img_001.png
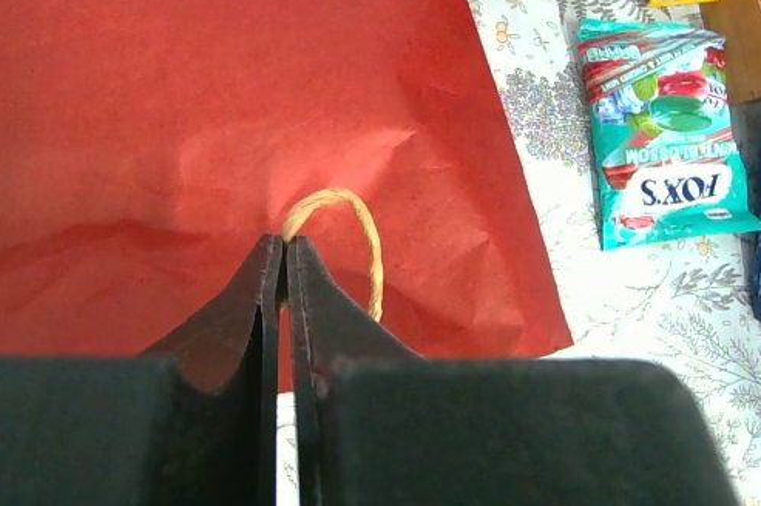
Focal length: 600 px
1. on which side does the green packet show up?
right
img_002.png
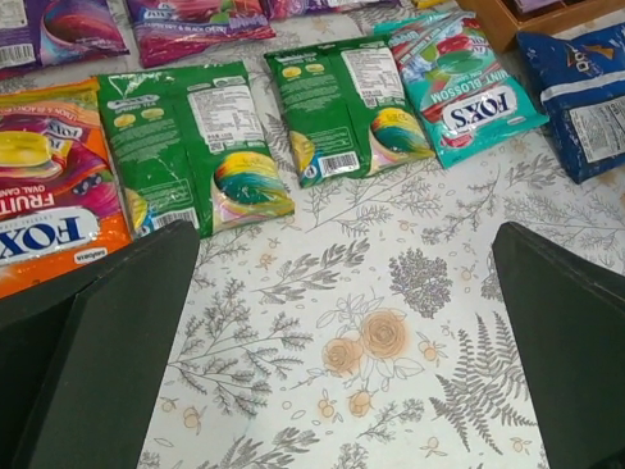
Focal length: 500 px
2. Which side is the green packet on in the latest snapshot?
left
